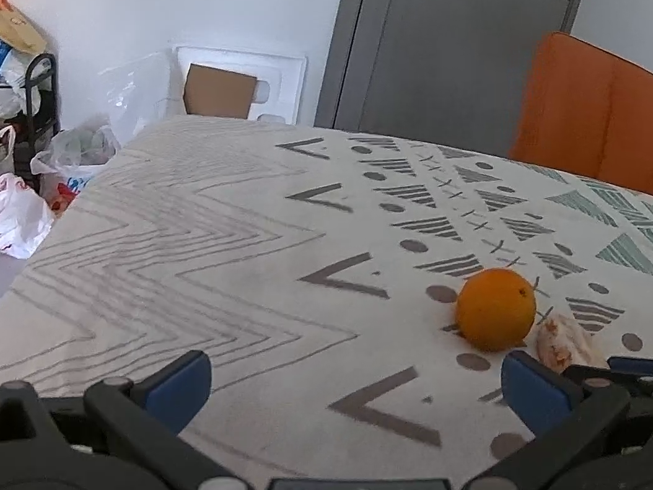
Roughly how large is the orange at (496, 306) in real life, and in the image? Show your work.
Physical span ~ 4.0 cm
Edges: (496, 268), (496, 350)
Span in pixels = 350 - 268 = 82 px
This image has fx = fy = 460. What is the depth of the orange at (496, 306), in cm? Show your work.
Distance = focal length * physical span / span in pixels = 460 * 4.0 / 82 = 22.4 cm
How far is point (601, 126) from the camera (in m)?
0.744
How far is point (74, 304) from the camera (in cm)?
18.0
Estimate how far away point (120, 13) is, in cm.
127.2
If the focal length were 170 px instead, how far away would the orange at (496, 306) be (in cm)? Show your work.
Distance = focal length * physical span / span in pixels = 170 * 4.0 / 82 = 8.3 cm
